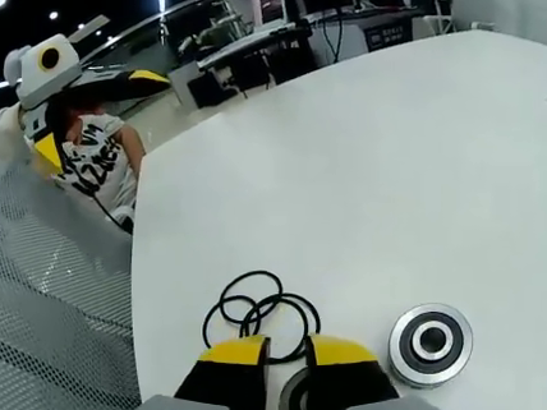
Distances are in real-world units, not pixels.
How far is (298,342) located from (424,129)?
24.7 centimetres

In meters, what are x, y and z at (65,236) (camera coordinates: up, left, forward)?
(-0.032, 0.214, 0.217)

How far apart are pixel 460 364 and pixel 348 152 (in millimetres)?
221

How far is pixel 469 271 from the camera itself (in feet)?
0.42

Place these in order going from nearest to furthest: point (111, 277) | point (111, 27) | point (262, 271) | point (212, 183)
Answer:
point (262, 271) → point (111, 277) → point (212, 183) → point (111, 27)

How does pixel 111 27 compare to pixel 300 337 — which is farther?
pixel 111 27

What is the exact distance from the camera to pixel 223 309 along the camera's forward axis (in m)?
0.17

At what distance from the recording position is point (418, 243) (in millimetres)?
159

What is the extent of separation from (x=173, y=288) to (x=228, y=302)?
0.06m

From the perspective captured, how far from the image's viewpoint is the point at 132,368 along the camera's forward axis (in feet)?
0.63

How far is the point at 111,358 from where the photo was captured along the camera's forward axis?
182mm

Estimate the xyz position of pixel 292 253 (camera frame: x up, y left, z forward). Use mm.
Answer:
(-35, -13, 192)

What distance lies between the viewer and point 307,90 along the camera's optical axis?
0.46 metres

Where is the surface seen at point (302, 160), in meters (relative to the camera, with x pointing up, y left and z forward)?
(0.047, -0.030, 0.282)

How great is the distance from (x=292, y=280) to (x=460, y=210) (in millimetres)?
132

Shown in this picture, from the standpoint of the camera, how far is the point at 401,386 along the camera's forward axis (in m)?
0.10

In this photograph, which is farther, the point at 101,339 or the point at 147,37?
the point at 147,37

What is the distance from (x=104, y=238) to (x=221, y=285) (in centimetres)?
17.2

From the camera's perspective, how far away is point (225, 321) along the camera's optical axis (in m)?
0.17

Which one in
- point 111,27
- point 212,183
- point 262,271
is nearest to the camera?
point 262,271

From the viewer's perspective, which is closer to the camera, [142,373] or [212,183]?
[142,373]

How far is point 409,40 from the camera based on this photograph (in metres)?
1.82

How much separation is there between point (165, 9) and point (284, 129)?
560.6 cm
